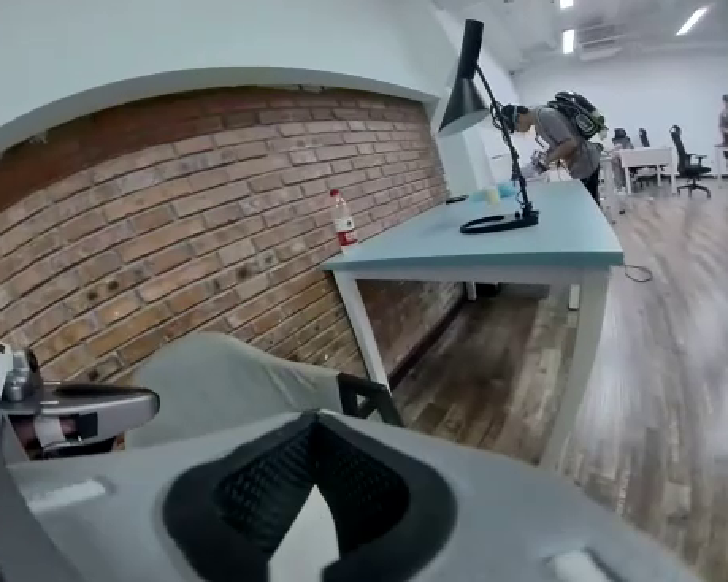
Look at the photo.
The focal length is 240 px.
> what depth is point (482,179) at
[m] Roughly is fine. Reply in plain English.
That's 1.54 meters.
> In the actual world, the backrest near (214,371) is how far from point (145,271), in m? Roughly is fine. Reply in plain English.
It's about 0.33 meters.
